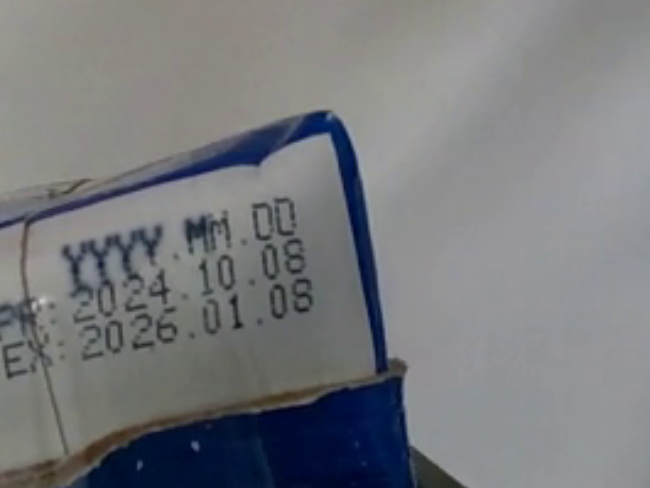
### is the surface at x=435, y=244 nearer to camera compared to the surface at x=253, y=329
No.

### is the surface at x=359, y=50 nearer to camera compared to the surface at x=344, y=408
No.

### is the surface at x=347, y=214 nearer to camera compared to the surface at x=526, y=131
Yes.

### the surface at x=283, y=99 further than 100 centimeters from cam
No.

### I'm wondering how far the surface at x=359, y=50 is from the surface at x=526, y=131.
Roughly 10.2 centimeters.

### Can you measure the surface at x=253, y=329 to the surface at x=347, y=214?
Roughly 1.3 centimeters.

